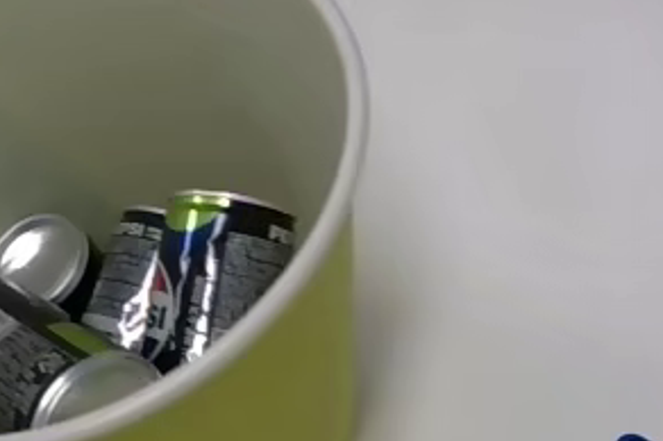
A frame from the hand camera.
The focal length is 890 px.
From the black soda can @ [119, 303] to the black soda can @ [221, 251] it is 0.050 meters.
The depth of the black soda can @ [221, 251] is 0.383 meters.
